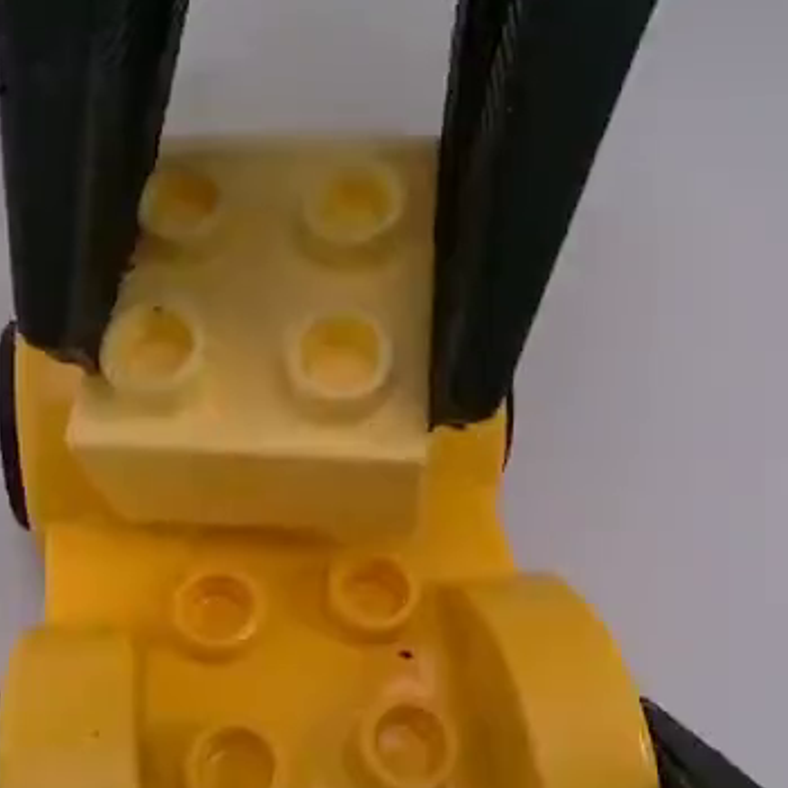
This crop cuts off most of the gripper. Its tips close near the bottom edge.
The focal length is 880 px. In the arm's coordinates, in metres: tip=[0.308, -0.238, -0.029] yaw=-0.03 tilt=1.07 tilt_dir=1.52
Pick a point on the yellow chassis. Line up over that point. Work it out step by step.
Yellow chassis: pixel (208, 674)
Going straight down, the gripper lands at: (320, 750)
Gap right in the picture ≈ -0.011 m
Gap up in the picture ≈ 0.004 m
Picture right, in the arm's axes = (cos(yaw), sin(yaw)) = (cos(-0.03), sin(-0.03)) = (1.000, -0.030)
Picture up, in the arm's axes = (-sin(yaw), cos(yaw)) = (0.030, 1.000)
Move = gap right * picture right + gap up * picture up = -0.011 * (1.000, -0.030) + 0.004 * (0.030, 1.000) = (-0.011, 0.004) m
New position = tip + move = (0.308, -0.238) + (-0.011, 0.004) = (0.297, -0.234) m
Length of the move = sqrt((-0.011)^2 + 0.004^2) = 0.012 m
Lined up before moving (within 0.02 m)? 0.012 < 0.02, so yes
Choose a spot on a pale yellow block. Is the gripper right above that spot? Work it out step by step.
Pale yellow block: pixel (248, 266)
Going straight down, the gripper lands at: (320, 750)
Gap right in the picture ≈ -0.008 m
Gap up in the picture ≈ 0.035 m
Picture right, in the arm's axes = (cos(yaw), sin(yaw)) = (cos(-0.03), sin(-0.03)) = (1.000, -0.030)
Picture up, in the arm's axes = (-sin(yaw), cos(yaw)) = (0.030, 1.000)
Move = gap right * picture right + gap up * picture up = -0.008 * (1.000, -0.030) + 0.035 * (0.030, 1.000) = (-0.007, 0.035) m
New position = tip + move = (0.308, -0.238) + (-0.007, 0.035) = (0.301, -0.203) m
Length of the move = sqrt((-0.007)^2 + 0.035^2) = 0.036 m
Lined up (within 0.02 m)? 0.036 >= 0.02, so no
